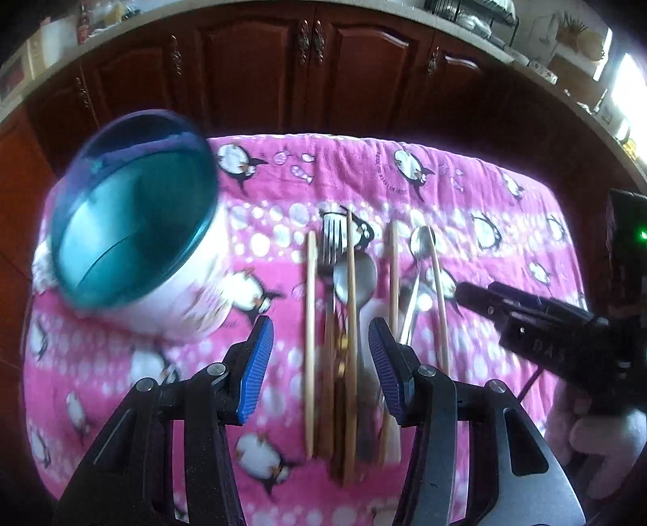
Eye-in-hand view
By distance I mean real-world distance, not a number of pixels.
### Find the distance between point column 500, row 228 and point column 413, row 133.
0.766 metres.

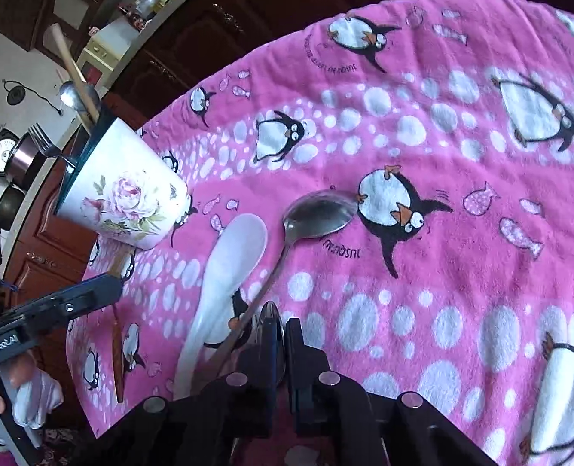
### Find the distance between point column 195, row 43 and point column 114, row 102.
0.602 metres.

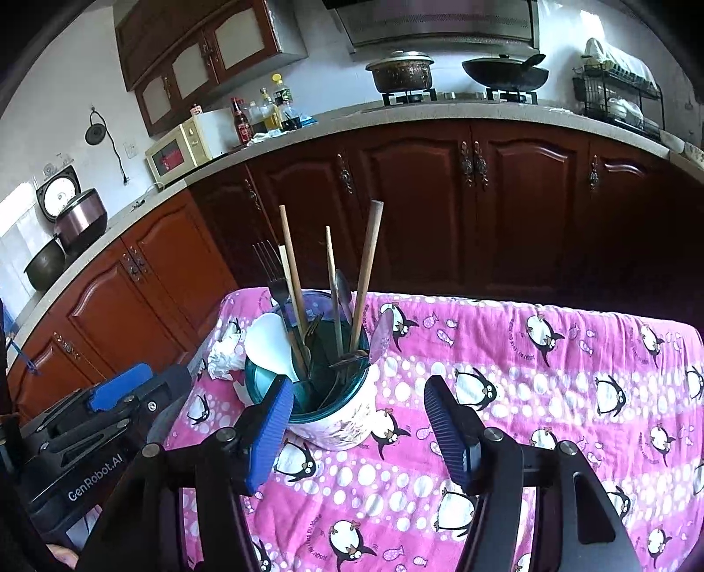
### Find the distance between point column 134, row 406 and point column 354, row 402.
0.164 metres.

